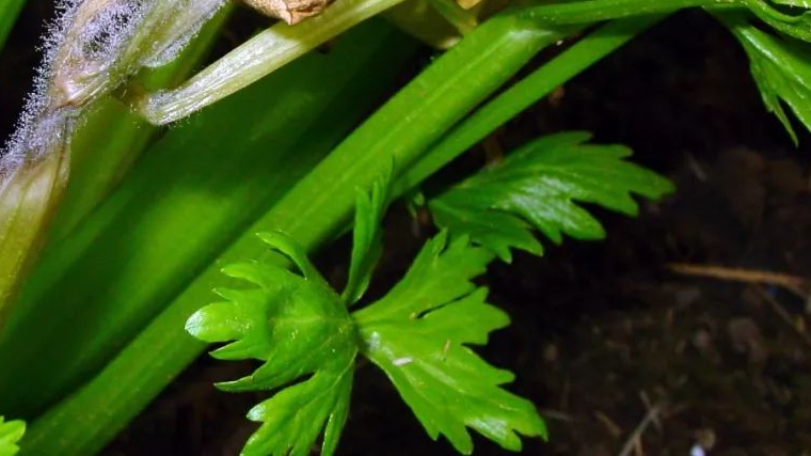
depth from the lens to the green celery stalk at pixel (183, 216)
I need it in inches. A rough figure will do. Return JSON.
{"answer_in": 14}
